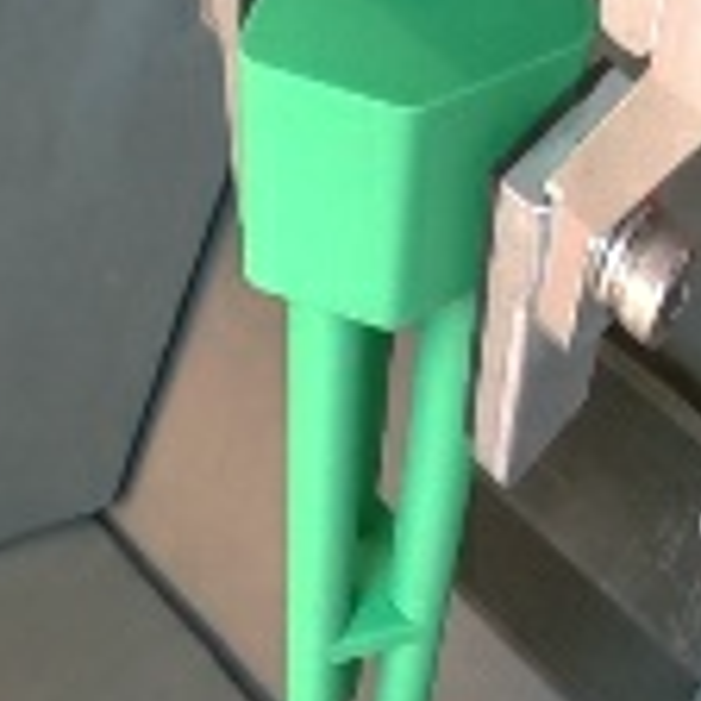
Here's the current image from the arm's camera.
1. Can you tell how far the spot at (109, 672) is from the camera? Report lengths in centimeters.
roughly 51.2 centimeters
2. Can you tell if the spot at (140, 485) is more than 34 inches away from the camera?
no
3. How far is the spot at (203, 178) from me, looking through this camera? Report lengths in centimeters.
roughly 50.1 centimeters
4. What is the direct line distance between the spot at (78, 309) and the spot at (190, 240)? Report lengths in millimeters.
roughly 65 millimeters
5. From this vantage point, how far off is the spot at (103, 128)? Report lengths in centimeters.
roughly 48.6 centimeters
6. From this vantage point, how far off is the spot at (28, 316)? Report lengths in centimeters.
roughly 50.8 centimeters
